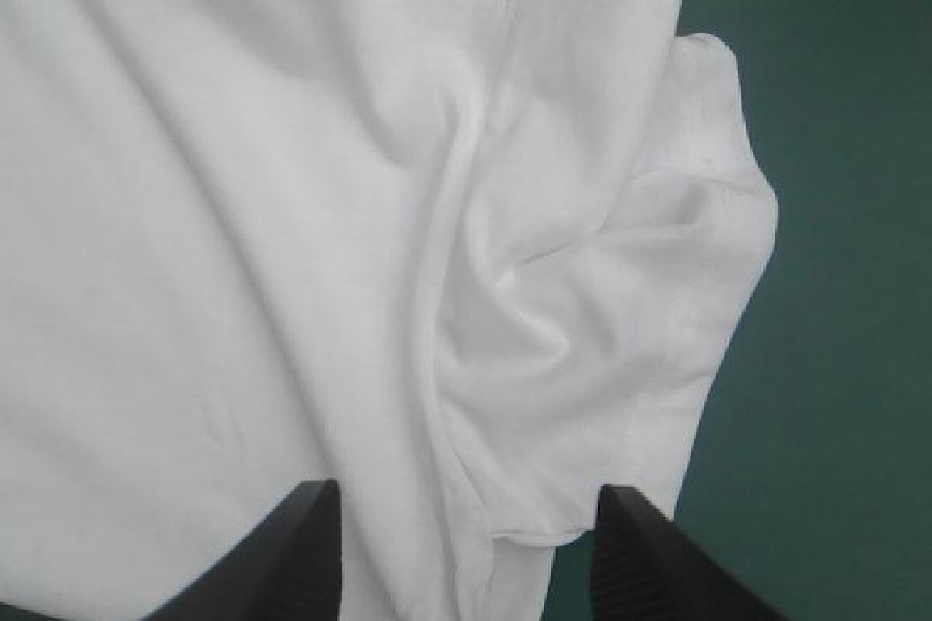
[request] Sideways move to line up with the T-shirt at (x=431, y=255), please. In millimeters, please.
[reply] 11 mm to the left
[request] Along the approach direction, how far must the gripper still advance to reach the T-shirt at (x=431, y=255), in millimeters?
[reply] 153 mm
